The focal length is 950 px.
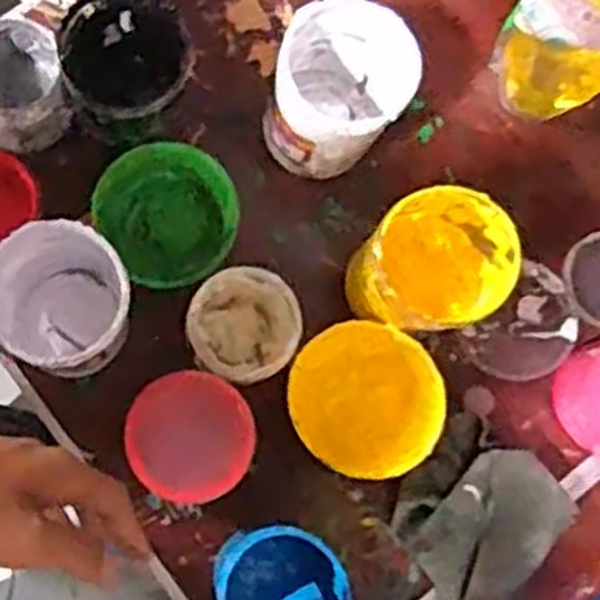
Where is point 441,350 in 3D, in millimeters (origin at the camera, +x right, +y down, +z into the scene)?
(110, 39, 783)

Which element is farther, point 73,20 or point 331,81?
point 331,81

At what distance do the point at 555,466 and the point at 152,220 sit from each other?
0.373m

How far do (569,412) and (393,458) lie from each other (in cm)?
14.5

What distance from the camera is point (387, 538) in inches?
29.45

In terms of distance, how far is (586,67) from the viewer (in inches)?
30.25

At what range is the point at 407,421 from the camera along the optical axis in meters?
0.725

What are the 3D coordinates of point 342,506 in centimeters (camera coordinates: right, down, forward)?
(3.0, 15.8, 75.8)

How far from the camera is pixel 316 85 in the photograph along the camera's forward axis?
31.36 inches

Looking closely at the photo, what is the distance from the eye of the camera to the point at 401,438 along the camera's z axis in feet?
2.363

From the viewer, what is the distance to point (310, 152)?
28.59 inches

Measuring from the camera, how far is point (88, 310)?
0.764 m

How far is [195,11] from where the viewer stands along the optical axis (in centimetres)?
79.7

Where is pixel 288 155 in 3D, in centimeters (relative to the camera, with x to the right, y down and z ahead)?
(-1.0, -11.5, 75.8)

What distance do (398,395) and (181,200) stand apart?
0.746 ft

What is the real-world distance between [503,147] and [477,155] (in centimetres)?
2.3

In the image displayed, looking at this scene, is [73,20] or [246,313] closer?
[73,20]

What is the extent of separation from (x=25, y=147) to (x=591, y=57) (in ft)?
1.472

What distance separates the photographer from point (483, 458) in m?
0.738

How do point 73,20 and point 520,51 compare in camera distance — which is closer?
point 73,20

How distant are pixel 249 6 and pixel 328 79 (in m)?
0.095
